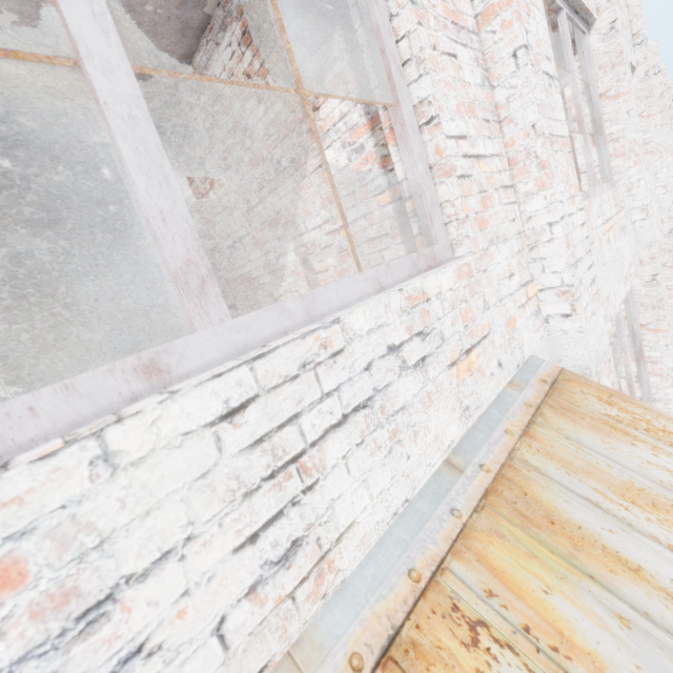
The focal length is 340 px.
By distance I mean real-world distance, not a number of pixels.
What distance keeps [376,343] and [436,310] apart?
0.40 metres

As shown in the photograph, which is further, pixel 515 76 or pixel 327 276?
pixel 327 276

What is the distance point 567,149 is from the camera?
2.18 m

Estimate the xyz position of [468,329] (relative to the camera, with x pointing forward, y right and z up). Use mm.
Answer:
(1538, 603, 31)

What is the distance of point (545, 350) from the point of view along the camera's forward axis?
85.2 inches

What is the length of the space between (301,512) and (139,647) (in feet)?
1.29

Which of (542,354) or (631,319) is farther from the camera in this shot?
(631,319)

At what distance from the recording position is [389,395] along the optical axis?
45.1 inches

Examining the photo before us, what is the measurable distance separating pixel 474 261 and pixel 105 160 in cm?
506

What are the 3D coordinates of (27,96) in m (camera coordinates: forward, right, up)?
(3.02, -2.77, 2.16)

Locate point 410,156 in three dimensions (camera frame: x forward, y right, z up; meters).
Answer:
(1.59, 0.35, 0.85)

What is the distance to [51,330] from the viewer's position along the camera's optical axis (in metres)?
8.48

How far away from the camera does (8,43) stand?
2502 mm

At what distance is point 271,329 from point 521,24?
84.7 inches

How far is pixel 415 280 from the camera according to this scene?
4.39 feet

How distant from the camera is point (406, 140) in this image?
158cm

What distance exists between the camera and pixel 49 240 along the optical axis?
648cm

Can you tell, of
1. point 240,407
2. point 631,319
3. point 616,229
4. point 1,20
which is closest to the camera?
point 240,407

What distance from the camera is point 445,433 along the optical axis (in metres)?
1.34

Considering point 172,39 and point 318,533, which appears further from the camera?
point 172,39

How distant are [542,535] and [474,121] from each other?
1.91m

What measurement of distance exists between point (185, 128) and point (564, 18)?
4480 mm

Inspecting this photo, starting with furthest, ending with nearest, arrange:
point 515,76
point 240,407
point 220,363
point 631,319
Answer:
point 631,319 → point 515,76 → point 220,363 → point 240,407
